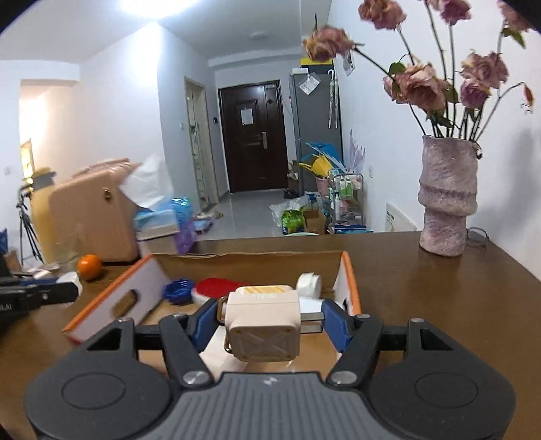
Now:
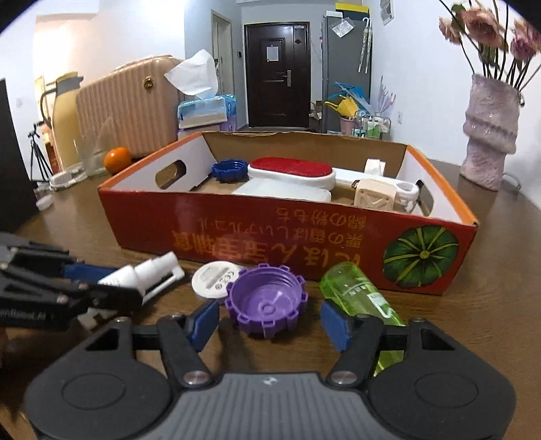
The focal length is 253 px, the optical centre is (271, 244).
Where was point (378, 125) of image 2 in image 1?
[351, 183]
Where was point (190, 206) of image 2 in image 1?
hidden
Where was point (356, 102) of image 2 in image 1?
[329, 160]
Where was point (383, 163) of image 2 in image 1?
[316, 277]
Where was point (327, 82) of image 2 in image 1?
[299, 142]
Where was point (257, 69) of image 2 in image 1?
[234, 134]
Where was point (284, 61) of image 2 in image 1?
[258, 123]
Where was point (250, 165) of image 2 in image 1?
[194, 290]
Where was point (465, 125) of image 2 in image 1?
[419, 194]
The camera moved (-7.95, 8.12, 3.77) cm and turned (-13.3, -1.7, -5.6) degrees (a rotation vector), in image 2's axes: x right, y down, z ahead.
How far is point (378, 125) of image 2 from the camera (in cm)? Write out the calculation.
Match in image 1: (351, 183)
Lens distortion: too large to triangulate
Depth by eye ≈ 158.2 cm
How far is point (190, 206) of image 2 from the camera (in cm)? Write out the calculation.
Match in image 1: hidden, so can't triangulate
Depth by eye ≈ 17.8 cm
